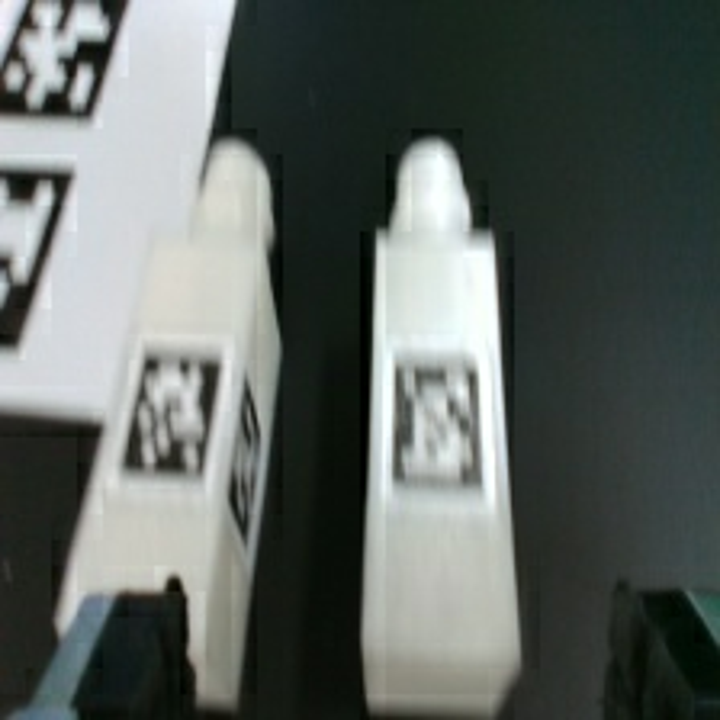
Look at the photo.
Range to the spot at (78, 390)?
15.1 centimetres
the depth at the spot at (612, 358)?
15.1 centimetres
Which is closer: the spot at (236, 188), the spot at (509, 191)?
The spot at (236, 188)
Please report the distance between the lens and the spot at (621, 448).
14.1 centimetres
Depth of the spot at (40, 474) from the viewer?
14.3 centimetres
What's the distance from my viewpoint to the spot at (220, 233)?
13.5 centimetres
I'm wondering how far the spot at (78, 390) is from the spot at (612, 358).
15.8 centimetres
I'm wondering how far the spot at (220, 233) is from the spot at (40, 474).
6.5 centimetres
